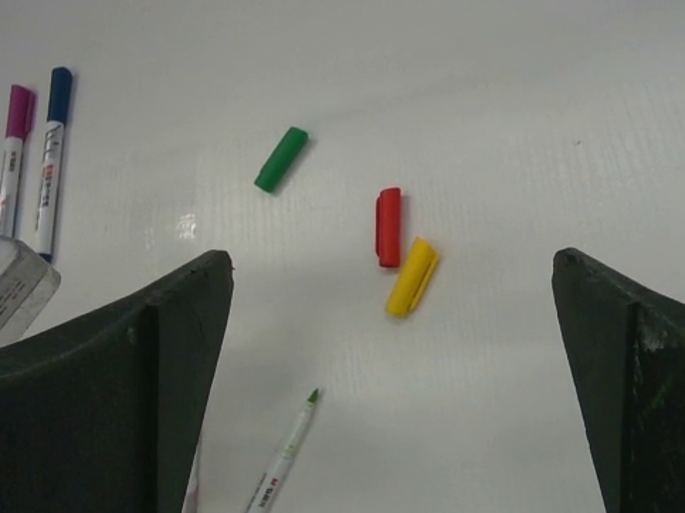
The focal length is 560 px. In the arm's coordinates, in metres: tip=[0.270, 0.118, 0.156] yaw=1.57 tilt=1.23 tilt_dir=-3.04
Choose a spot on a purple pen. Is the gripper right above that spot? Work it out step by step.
Purple pen: at (13, 153)
Going straight down, the gripper lands at: (474, 321)
Offset right in the image ≈ -0.310 m
Offset up in the image ≈ 0.121 m
Image right, in the arm's axes = (cos(yaw), sin(yaw)) = (cos(1.57), sin(1.57)) = (0.001, 1.000)
Image up, in the arm's axes = (-sin(yaw), cos(yaw)) = (-1.000, 0.001)
Move = offset right * image right + offset up * image up = -0.310 * (0.001, 1.000) + 0.121 * (-1.000, 0.001) = (-0.121, -0.310) m
Goal = tip + move = (0.270, 0.118) + (-0.121, -0.310) = (0.149, -0.192) m
Distance to move = sqrt((-0.121)^2 + (-0.310)^2) = 0.333 m
Lined up (within 0.02 m)? 0.333 >= 0.02, so no
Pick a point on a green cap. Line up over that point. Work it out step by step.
Green cap: at (281, 159)
Going straight down, the gripper lands at: (474, 321)
Offset right in the image ≈ -0.105 m
Offset up in the image ≈ 0.094 m
Image right, in the arm's axes = (cos(yaw), sin(yaw)) = (cos(1.57), sin(1.57)) = (0.001, 1.000)
Image up, in the arm's axes = (-sin(yaw), cos(yaw)) = (-1.000, 0.001)
Move = offset right * image right + offset up * image up = -0.105 * (0.001, 1.000) + 0.094 * (-1.000, 0.001) = (-0.094, -0.105) m
Goal = tip + move = (0.270, 0.118) + (-0.094, -0.105) = (0.176, 0.013) m
Distance to move = sqrt((-0.094)^2 + (-0.105)^2) = 0.141 m
Lined up to begin with (within 0.02 m)? 0.141 >= 0.02, so no
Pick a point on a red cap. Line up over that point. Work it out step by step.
Red cap: at (387, 227)
Going straight down, the gripper lands at: (474, 321)
Offset right in the image ≈ -0.042 m
Offset up in the image ≈ 0.049 m
Image right, in the arm's axes = (cos(yaw), sin(yaw)) = (cos(1.57), sin(1.57)) = (0.001, 1.000)
Image up, in the arm's axes = (-sin(yaw), cos(yaw)) = (-1.000, 0.001)
Move = offset right * image right + offset up * image up = -0.042 * (0.001, 1.000) + 0.049 * (-1.000, 0.001) = (-0.049, -0.042) m
Goal = tip + move = (0.270, 0.118) + (-0.049, -0.042) = (0.221, 0.076) m
Distance to move = sqrt((-0.049)^2 + (-0.042)^2) = 0.065 m
Lined up to begin with (within 0.02 m)? 0.065 >= 0.02, so no
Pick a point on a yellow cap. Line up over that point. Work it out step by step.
Yellow cap: at (411, 278)
Going straight down, the gripper lands at: (474, 321)
Offset right in the image ≈ -0.029 m
Offset up in the image ≈ 0.021 m
Image right, in the arm's axes = (cos(yaw), sin(yaw)) = (cos(1.57), sin(1.57)) = (0.001, 1.000)
Image up, in the arm's axes = (-sin(yaw), cos(yaw)) = (-1.000, 0.001)
Move = offset right * image right + offset up * image up = -0.029 * (0.001, 1.000) + 0.021 * (-1.000, 0.001) = (-0.021, -0.029) m
Goal = tip + move = (0.270, 0.118) + (-0.021, -0.029) = (0.249, 0.089) m
Distance to move = sqrt((-0.021)^2 + (-0.029)^2) = 0.036 m
Lined up to begin with (within 0.02 m)? 0.036 >= 0.02, so no
